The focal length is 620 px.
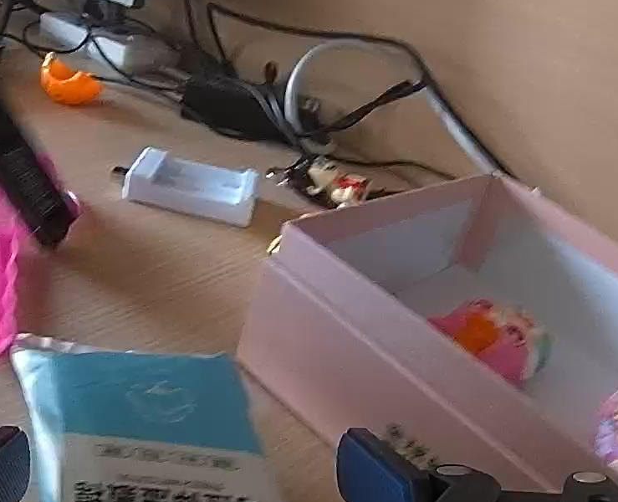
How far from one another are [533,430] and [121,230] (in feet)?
0.805

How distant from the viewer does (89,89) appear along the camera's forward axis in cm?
48.7

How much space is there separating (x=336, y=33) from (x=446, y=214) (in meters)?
0.223

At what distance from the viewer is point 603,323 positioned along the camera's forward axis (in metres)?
0.343

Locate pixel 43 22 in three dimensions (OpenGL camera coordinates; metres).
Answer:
(-0.306, 0.282, -0.667)

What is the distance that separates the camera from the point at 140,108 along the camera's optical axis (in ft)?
1.717

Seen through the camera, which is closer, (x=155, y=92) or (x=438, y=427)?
(x=438, y=427)

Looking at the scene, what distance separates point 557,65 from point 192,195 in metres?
0.283

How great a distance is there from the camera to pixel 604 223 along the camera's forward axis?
0.428 metres

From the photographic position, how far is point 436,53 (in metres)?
0.483

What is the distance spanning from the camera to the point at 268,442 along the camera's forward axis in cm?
23.3

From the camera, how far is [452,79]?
0.480m

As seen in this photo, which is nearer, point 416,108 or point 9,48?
point 416,108

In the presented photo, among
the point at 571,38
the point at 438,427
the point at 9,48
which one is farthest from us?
the point at 9,48

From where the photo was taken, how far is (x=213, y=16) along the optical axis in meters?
0.606

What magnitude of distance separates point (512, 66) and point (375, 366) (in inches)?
12.84

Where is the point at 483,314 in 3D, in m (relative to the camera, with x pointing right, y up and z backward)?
(0.084, -0.029, -0.288)

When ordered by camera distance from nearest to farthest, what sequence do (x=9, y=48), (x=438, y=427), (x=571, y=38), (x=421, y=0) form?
1. (x=438, y=427)
2. (x=571, y=38)
3. (x=421, y=0)
4. (x=9, y=48)

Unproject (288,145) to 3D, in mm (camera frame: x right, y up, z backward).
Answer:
(-15, 88, -521)

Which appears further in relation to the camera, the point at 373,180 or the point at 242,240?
the point at 373,180

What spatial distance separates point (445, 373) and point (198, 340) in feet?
0.403

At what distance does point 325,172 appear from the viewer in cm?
41.9

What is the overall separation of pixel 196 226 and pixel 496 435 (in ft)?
0.757
